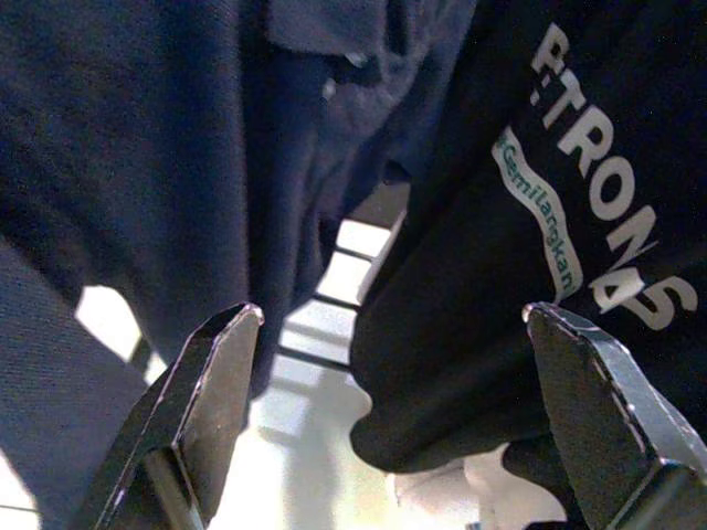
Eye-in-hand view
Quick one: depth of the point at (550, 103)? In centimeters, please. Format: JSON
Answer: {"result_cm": 33.4}
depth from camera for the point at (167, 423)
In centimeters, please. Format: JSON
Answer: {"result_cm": 6.9}
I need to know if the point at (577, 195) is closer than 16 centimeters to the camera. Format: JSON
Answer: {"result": false}
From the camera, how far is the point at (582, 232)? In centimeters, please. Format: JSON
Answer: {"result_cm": 31.5}
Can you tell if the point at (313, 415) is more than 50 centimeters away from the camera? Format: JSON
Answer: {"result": true}
